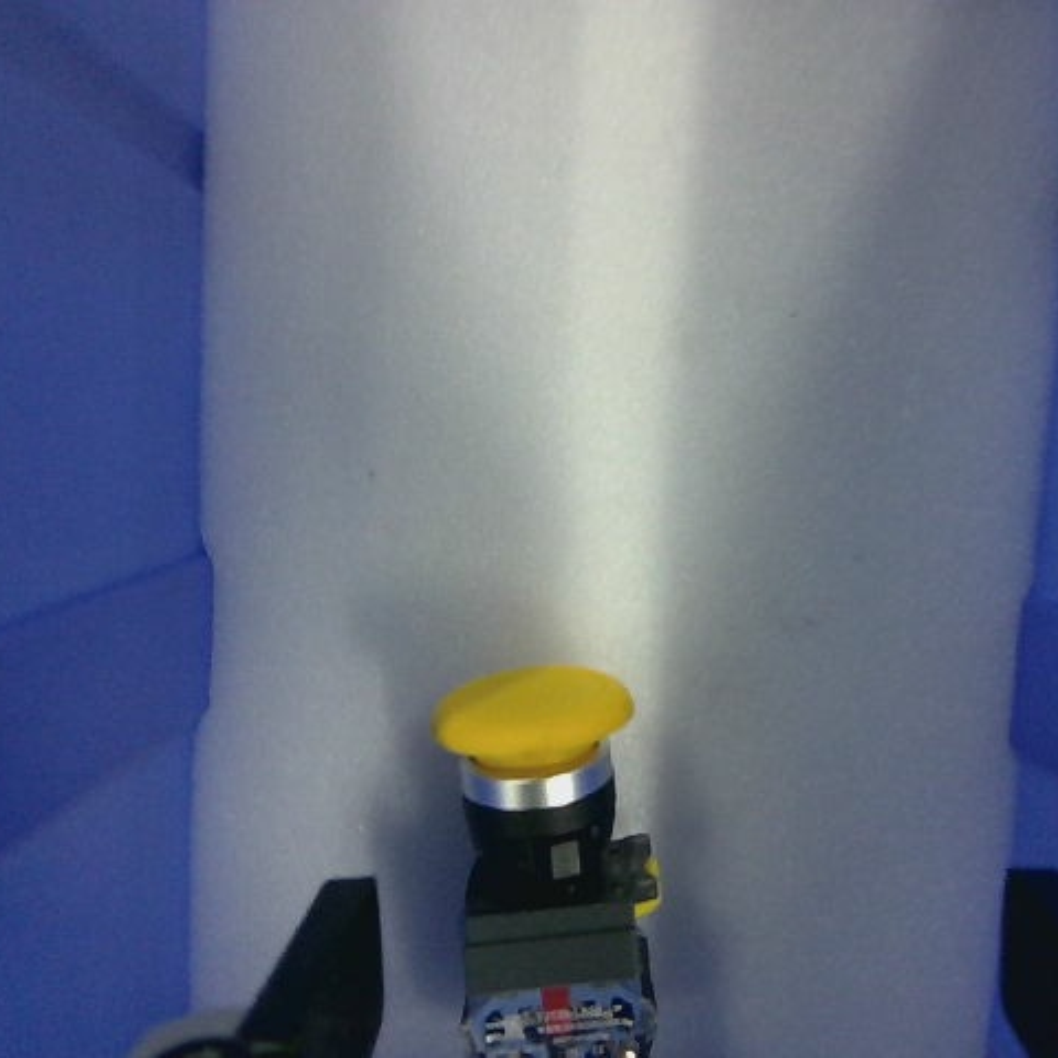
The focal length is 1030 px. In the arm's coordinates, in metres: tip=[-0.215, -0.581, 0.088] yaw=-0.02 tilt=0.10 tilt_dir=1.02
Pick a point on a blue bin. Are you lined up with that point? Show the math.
Blue bin: at (56, 571)
Where the gripper would land: (653, 793)
Offset right in the image ~ -0.093 m
Offset up in the image ~ 0.053 m
Image right, in the arm's axes = (cos(yaw), sin(yaw)) = (cos(-0.02), sin(-0.02)) = (1.000, -0.020)
Image up, in the arm's axes = (-sin(yaw), cos(yaw)) = (0.020, 1.000)
Move = offset right * image right + offset up * image up = -0.093 * (1.000, -0.020) + 0.053 * (0.020, 1.000) = (-0.092, 0.055) m
Target = tip + move = (-0.215, -0.581) + (-0.092, 0.055) = (-0.307, -0.526) m
Length of the move = sqrt((-0.092)**2 + 0.055**2) = 0.107 m
Lined up (within 0.02 m)? 0.107 >= 0.02, so no
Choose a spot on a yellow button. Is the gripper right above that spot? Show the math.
Yellow button: at (525, 721)
Where the gripper would land: (653, 793)
Offset right in the image ~ -0.025 m
Offset up in the image ~ 0.021 m
Image right, in the arm's axes = (cos(yaw), sin(yaw)) = (cos(-0.02), sin(-0.02)) = (1.000, -0.020)
Image up, in the arm's axes = (-sin(yaw), cos(yaw)) = (0.020, 1.000)
Move = offset right * image right + offset up * image up = -0.025 * (1.000, -0.020) + 0.021 * (0.020, 1.000) = (-0.025, 0.022) m
Target = tip + move = (-0.215, -0.581) + (-0.025, 0.022) = (-0.240, -0.559) m
Length of the move = sqrt((-0.025)**2 + 0.022**2) = 0.033 m
Lined up (within 0.02 m)? 0.033 >= 0.02, so no
